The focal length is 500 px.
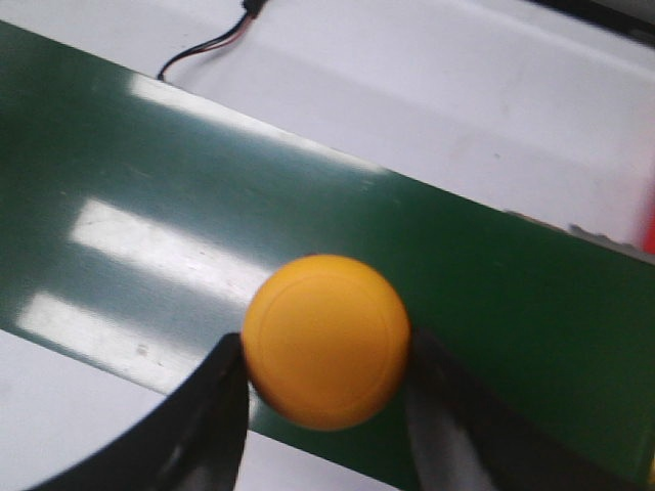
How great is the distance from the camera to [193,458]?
7.0 cm

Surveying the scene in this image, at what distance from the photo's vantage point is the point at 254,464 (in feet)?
1.01

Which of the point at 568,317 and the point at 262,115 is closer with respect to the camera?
the point at 568,317

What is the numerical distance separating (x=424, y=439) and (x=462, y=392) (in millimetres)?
19

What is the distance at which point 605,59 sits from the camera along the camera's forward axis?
361 millimetres

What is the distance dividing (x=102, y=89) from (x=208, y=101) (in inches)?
2.25

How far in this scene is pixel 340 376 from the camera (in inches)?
4.09

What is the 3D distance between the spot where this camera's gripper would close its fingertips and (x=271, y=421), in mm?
144

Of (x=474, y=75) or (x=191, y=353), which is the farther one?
(x=474, y=75)

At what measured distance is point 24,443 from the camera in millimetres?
310

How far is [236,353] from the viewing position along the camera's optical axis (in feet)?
0.33

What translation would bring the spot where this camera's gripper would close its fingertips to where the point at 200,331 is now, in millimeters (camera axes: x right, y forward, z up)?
(-65, 135, -17)

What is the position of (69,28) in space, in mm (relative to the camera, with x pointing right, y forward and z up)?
(-176, 350, 142)

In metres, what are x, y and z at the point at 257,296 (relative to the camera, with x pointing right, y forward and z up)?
(-0.015, 0.112, -0.014)

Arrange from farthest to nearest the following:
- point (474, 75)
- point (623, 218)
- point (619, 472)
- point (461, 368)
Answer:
1. point (474, 75)
2. point (623, 218)
3. point (619, 472)
4. point (461, 368)

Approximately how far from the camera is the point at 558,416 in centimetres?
24.6

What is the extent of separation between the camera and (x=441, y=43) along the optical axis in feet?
1.19

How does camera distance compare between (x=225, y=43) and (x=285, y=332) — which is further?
(x=225, y=43)

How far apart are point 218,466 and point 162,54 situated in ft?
1.06

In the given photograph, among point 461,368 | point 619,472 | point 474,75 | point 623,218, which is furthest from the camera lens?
point 474,75

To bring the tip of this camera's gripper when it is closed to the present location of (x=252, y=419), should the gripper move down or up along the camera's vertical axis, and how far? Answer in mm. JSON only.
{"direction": "down", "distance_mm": 57}

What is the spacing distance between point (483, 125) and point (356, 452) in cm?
22.7

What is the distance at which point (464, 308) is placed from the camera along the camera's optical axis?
10.00 inches

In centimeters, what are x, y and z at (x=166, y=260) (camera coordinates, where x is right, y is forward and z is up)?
(-8.0, 25.7, -1.4)

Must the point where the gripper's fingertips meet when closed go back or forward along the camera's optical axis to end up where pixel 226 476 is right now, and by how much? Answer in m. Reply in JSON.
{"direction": "back", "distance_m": 0.026}

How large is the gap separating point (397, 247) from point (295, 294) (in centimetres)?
15.7

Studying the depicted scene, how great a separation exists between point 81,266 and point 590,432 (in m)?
0.26
